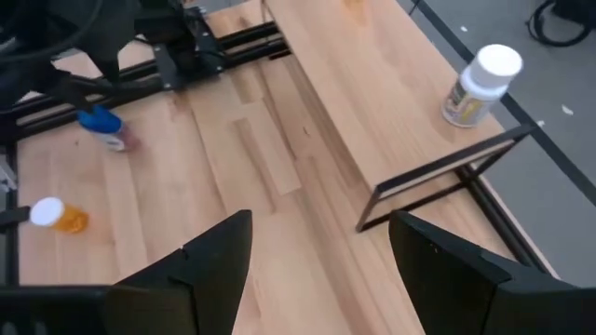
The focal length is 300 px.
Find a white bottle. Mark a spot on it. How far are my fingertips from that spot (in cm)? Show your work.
Where the fingertips would meet: at (325, 221), depth ~ 10.9 cm
White bottle: at (494, 69), depth ~ 30.9 cm
Forward = object depth - fingertip depth = 30.9 - 10.9 = 20.0 cm
Right of the fingertips ~ 19.3 cm
Down from the fingertips ~ -12.2 cm
Straight-line distance = sqrt(forward**2 + right**2 + down**2) = sqrt(20.0**2 + 19.3**2 + (-12.2)**2) = 30.4 cm
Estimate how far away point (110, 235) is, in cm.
49.6
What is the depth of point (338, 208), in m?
0.503
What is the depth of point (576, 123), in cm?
151.3
